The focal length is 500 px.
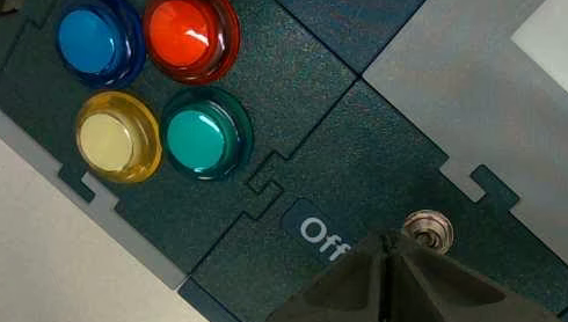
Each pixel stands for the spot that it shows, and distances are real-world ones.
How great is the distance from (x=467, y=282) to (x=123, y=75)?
12.7 cm

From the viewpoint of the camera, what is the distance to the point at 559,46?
0.13 m

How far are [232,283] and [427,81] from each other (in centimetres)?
9.9

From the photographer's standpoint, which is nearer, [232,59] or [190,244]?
[232,59]

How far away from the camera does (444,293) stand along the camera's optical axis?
0.09 meters

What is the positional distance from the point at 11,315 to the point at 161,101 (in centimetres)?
25.6

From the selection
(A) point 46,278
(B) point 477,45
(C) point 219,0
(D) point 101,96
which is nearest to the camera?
(B) point 477,45

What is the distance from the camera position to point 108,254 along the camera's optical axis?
1.010 feet

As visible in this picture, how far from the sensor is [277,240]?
171 mm

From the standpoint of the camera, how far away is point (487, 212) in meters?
0.14

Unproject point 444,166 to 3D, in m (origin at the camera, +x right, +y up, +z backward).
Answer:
(0.049, -0.002, -0.145)

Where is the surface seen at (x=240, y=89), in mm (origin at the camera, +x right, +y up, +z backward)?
(-13, 23, -160)

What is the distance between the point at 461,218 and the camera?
0.484 ft

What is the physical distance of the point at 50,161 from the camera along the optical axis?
19.4 cm

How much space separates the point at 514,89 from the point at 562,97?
1.4cm

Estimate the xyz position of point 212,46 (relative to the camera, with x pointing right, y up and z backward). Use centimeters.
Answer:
(-2.1, 3.4, -15.3)

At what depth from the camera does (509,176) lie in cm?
13.9

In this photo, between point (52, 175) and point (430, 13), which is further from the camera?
point (52, 175)

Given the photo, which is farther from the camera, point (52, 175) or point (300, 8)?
point (52, 175)

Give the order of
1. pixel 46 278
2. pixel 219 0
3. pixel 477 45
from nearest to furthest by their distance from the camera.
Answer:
pixel 477 45, pixel 219 0, pixel 46 278

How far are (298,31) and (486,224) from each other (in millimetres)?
82

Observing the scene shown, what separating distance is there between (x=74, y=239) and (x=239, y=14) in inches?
8.41

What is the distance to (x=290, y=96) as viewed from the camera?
0.15 meters
